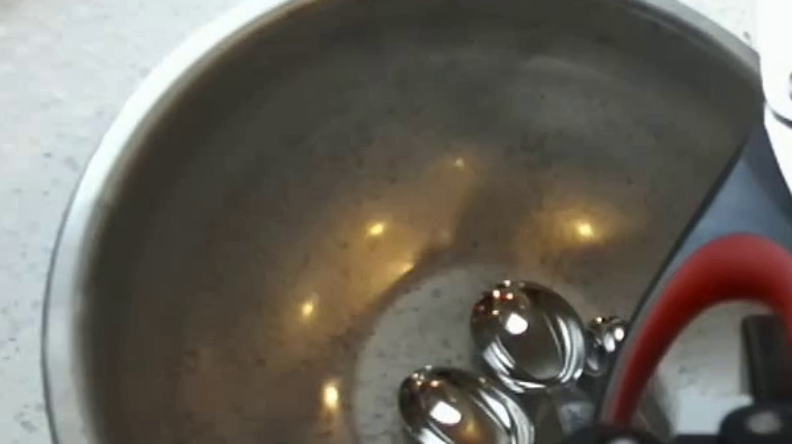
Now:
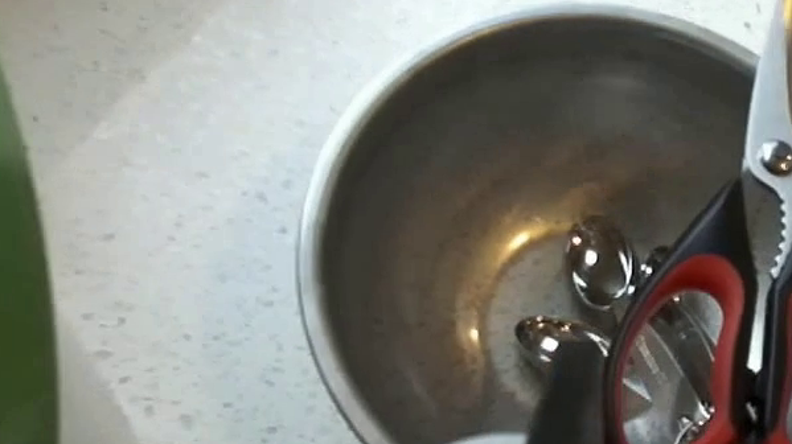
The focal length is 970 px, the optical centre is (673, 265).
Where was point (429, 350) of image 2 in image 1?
[266, 399]
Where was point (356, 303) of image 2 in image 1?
[160, 322]
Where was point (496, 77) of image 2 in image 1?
[415, 37]
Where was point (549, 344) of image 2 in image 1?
[444, 413]
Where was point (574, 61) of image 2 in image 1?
[524, 33]
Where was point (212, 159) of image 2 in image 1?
[10, 98]
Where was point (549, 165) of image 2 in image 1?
[473, 168]
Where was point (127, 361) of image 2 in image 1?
out of view
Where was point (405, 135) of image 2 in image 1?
[272, 95]
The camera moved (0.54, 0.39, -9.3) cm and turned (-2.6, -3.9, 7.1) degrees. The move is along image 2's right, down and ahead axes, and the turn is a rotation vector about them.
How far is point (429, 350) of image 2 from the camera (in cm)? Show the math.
Same point in image 1: (266, 399)
Lens distortion: small
Without the rotation = (266, 399) rotated by (2.6, 3.9, -7.1) degrees = (360, 395)
Shift in x = 360 - 429 = -69 px
Pixels from centre = 360 - 673 = -313 px
Depth = (focal length · move right - pixels from centre · move ahead) / shift = (970 · 0.54 - (-313) · (-9.3)) / (-69) = (523.8 - 2910.9) / (-69) = -2387.1 / (-69) = 34.6 cm
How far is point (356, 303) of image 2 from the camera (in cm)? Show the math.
Same point in image 1: (160, 322)
Lens distortion: small
Without the rotation = (160, 322) rotated by (2.6, 3.9, -7.1) degrees = (251, 334)
Shift in x = 251 - 356 = -105 px
Pixels from centre = 251 - 673 = -422 px
Depth = (focal length · move right - pixels from centre · move ahead) / shift = (970 · 0.54 - (-422) · (-9.3)) / (-105) = (523.8 - 3924.6) / (-105) = -3400.8 / (-105) = 32.4 cm
